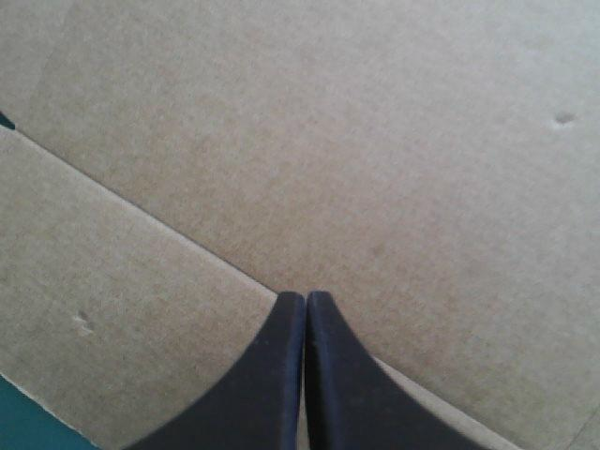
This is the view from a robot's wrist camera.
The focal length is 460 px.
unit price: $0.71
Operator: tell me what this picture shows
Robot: two dark gripper fingers are close together over creased brown cardboard, with a bit of dark teal showing at the lower left.
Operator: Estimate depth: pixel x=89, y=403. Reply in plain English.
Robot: Pixel x=89, y=403 sits about 0.211 m away.
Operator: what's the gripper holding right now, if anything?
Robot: nothing that i can see
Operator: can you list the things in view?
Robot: brown cardboard, dark gripper fingers, dark teal surface
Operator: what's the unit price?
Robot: the unit price is $0.71.
